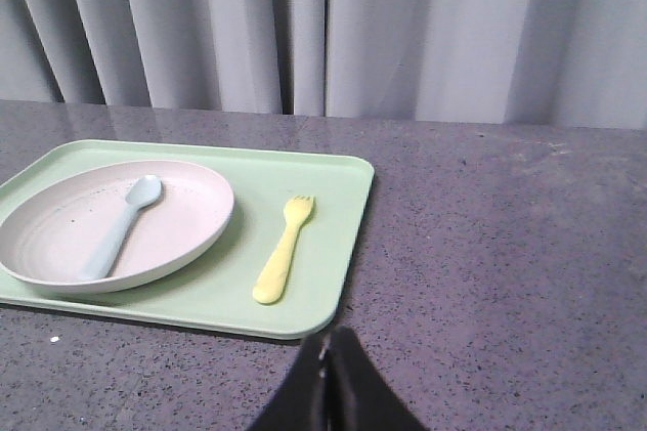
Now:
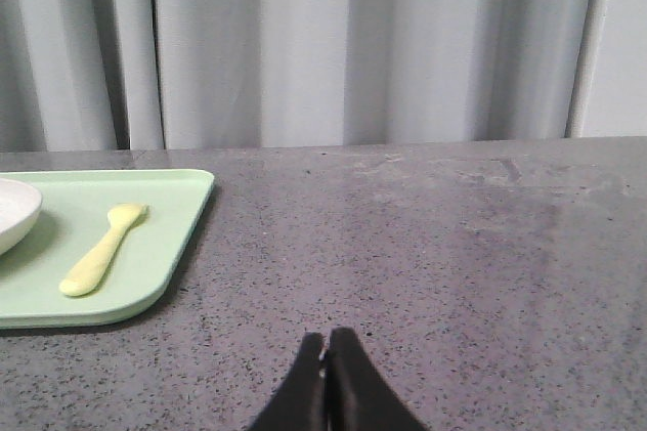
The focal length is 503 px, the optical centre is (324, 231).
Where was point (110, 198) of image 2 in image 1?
[281, 182]
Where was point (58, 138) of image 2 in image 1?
[233, 99]
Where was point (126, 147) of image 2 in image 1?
[290, 111]
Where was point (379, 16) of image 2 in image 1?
out of view
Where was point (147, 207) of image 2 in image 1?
[315, 199]
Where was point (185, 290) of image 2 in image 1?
[351, 308]
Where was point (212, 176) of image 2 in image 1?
[372, 168]
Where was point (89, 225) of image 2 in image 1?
[267, 217]
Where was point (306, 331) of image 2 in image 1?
[457, 379]
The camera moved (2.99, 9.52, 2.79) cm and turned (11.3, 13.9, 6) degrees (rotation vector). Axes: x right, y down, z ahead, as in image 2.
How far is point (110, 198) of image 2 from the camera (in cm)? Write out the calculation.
In image 1: (281, 182)
Lens distortion: small
Corrected for the turn = (281, 182) rotated by (-11.3, -13.9, -6) degrees = (153, 294)
Disparity in y = 294 - 198 = 96 px
Pixels from centre = 294 - 231 = 63 px
Depth = (focal length * move down - pixels from centre * move ahead) / disparity = (503 * 9.52 - 63 * 2.79) / 96 = (4788.56 - 175.77) / 96 = 4612.79 / 96 = 48.0 cm
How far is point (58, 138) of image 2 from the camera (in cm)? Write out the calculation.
In image 1: (233, 99)
Lens distortion: small
Corrected for the turn = (233, 99) rotated by (-11.3, -13.9, -6) degrees = (94, 212)
Disparity in y = 212 - 138 = 74 px
Pixels from centre = 212 - 231 = -19 px
Depth = (focal length * move down - pixels from centre * move ahead) / disparity = (503 * 9.52 - (-19) * 2.79) / 74 = (4788.56 - (-53.01)) / 74 = 4841.57 / 74 = 65.4 cm
